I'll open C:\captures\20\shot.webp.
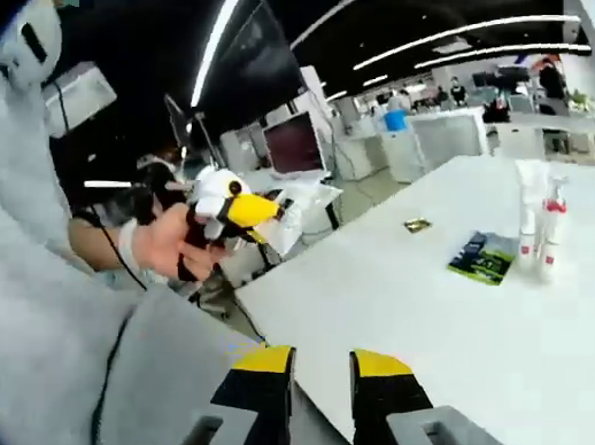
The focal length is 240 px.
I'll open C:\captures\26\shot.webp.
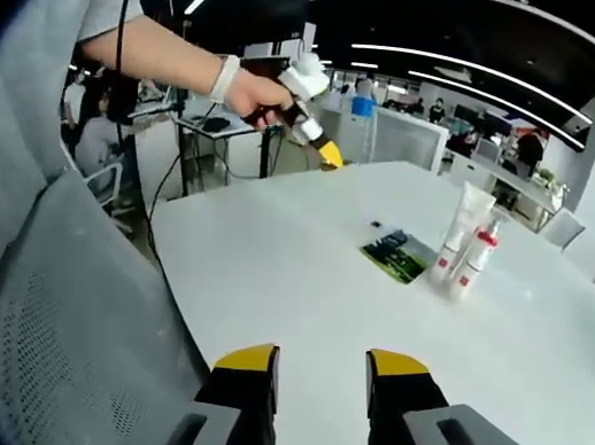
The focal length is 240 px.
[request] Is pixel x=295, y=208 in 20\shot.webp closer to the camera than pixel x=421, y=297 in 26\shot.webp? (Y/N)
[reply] Y
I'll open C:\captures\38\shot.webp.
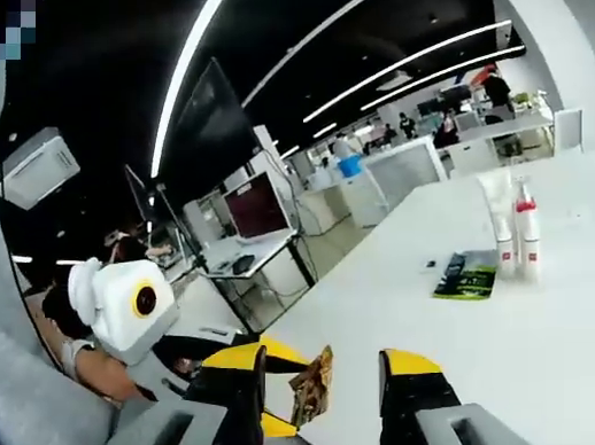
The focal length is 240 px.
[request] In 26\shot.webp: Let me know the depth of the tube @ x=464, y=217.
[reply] 33.0 centimeters
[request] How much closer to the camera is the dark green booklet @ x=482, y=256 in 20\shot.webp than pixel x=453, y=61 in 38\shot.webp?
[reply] 354.1 centimeters
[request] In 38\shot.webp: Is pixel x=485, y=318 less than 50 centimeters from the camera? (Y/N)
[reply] Y
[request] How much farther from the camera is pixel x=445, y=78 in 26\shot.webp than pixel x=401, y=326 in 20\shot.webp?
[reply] 379.2 centimeters
